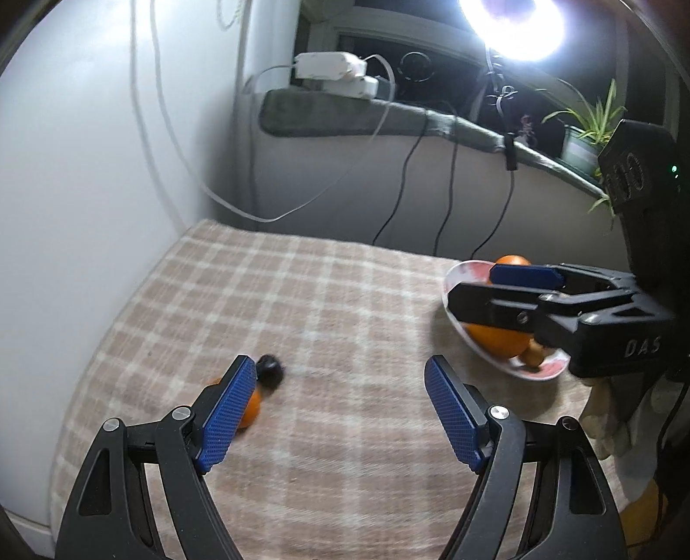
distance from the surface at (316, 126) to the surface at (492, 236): 0.394 metres.
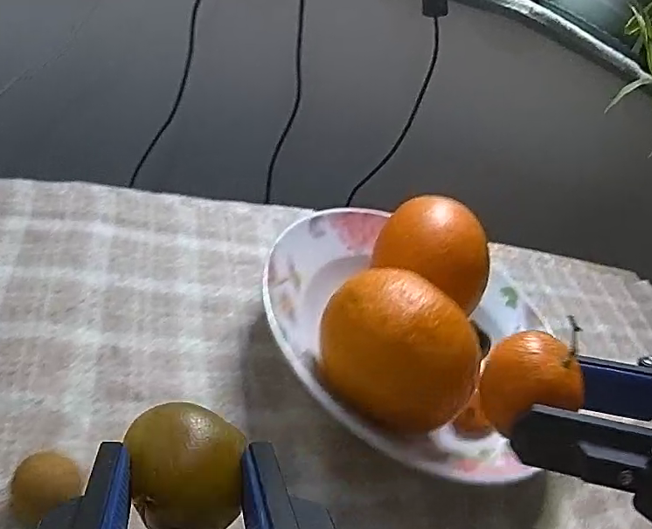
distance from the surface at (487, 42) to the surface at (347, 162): 0.184 metres.
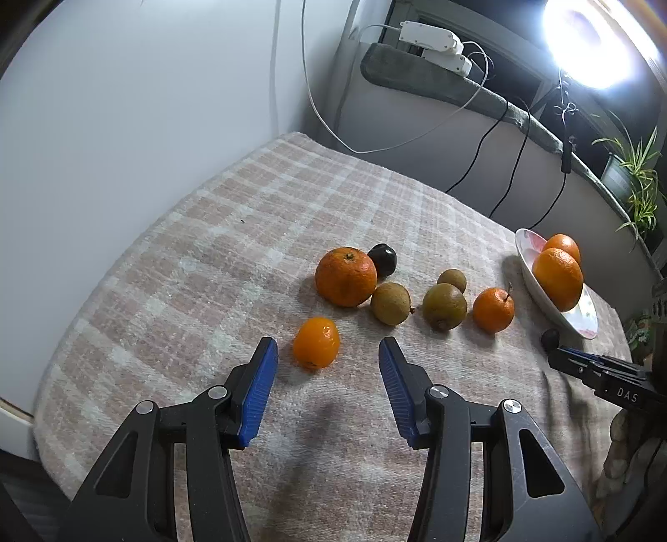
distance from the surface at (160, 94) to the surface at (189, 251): 0.122 metres.
